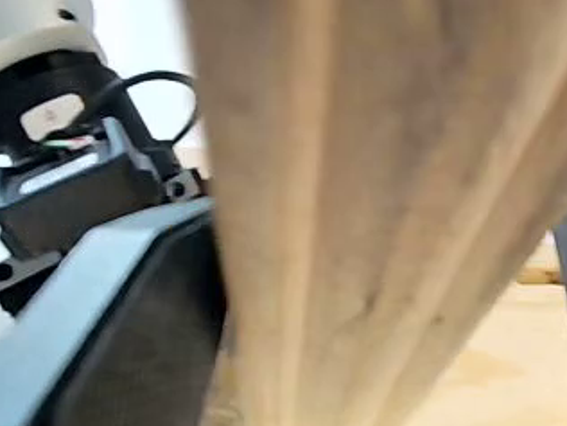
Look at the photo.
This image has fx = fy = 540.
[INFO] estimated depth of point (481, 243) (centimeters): 6.9
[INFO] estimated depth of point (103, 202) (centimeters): 20.6
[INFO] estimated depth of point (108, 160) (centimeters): 20.2
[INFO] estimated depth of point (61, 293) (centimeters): 6.8
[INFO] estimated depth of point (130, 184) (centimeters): 20.5
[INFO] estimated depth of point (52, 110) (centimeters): 22.4
